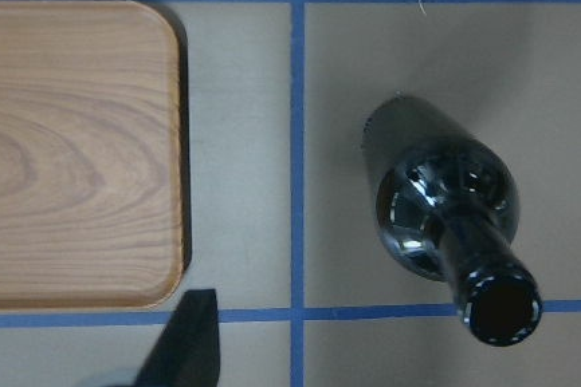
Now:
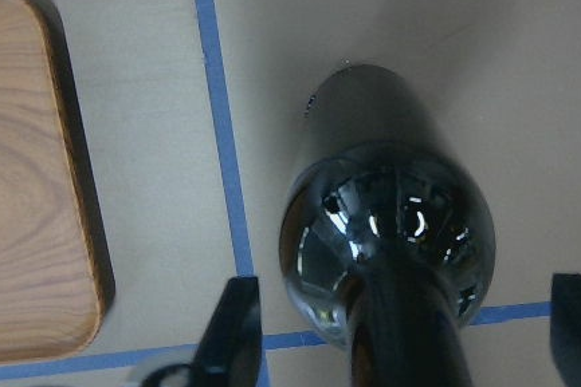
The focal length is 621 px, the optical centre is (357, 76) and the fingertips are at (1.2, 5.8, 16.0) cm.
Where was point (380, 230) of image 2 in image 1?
[448, 189]
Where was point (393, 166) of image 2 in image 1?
[455, 153]
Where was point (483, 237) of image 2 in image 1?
[514, 211]
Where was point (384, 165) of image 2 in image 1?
[448, 152]
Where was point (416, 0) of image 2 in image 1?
[456, 52]
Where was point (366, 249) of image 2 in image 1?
[440, 200]
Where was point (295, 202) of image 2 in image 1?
[388, 176]
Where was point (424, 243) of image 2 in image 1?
[480, 200]
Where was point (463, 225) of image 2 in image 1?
[502, 199]
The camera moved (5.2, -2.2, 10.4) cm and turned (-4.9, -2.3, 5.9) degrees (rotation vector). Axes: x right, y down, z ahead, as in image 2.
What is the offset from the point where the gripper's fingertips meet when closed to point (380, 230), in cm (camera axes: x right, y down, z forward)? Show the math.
Match in image 1: (448, 189)
Lens distortion: small
Corrected for the turn = (448, 189) rotated by (4.9, 2.3, -5.9) degrees = (481, 124)
Parallax in y = 124 - 230 = -106 px
Pixels from centre = 124 - 76 = 48 px
Depth = (focal length * move down - pixels from centre * move ahead) / parallax = (621 * (-2.2) - 48 * 10.4) / (-106) = (-1366.2 - 499.2) / (-106) = -1865.4 / (-106) = 17.6 cm
Right of the camera = (x - centre x) * depth / focal length = (380 - 357) * 17.6 / 621 = 0.7 cm
Down from the camera = (y - centre y) * depth / focal length = (230 - 76) * 17.6 / 621 = 4.4 cm
Offset = (right, down, depth) - fingertips = (0.7, 4.4, 17.6) - (1.2, 5.8, 16.0) = (-0.5, -1.4, 1.6) cm
Between the fingers? no
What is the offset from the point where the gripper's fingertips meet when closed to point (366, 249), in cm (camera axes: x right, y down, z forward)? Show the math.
Match in image 1: (440, 200)
Lens distortion: small
Corrected for the turn = (440, 200) rotated by (4.9, 2.3, -5.9) degrees = (474, 136)
Parallax in y = 136 - 249 = -113 px
Pixels from centre = 136 - 76 = 60 px
Depth = (focal length * move down - pixels from centre * move ahead) / parallax = (621 * (-2.2) - 60 * 10.4) / (-113) = (-1366.2 - 624) / (-113) = -1990.2 / (-113) = 17.6 cm
Right of the camera = (x - centre x) * depth / focal length = (366 - 357) * 17.6 / 621 = 0.3 cm
Down from the camera = (y - centre y) * depth / focal length = (249 - 76) * 17.6 / 621 = 4.9 cm
Offset = (right, down, depth) - fingertips = (0.3, 4.9, 17.6) - (1.2, 5.8, 16.0) = (-0.9, -0.9, 1.6) cm
Between the fingers? no
